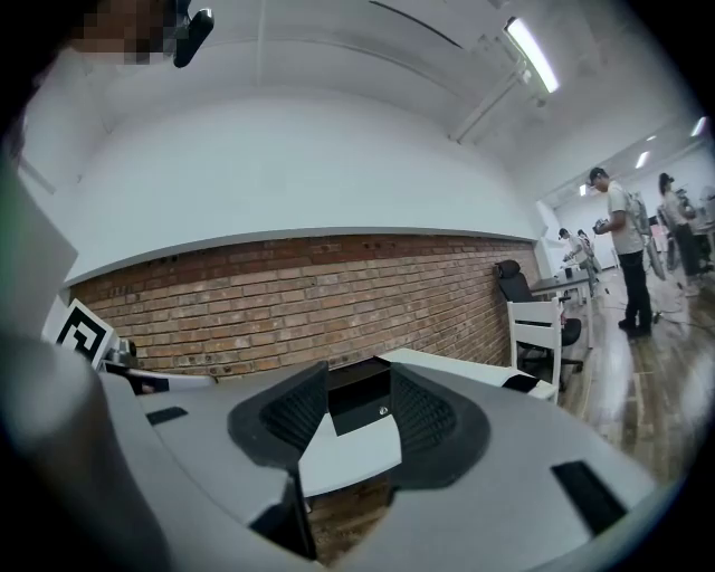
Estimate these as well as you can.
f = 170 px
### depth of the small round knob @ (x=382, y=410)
Looks like 0.342 m.

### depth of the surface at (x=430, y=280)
Looks like 1.081 m.

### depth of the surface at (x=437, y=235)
Looks like 1.200 m.

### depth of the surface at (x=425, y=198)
Looks like 1.053 m.

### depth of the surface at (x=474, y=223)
Looks like 1.207 m.

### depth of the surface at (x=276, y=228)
Looks like 0.680 m.

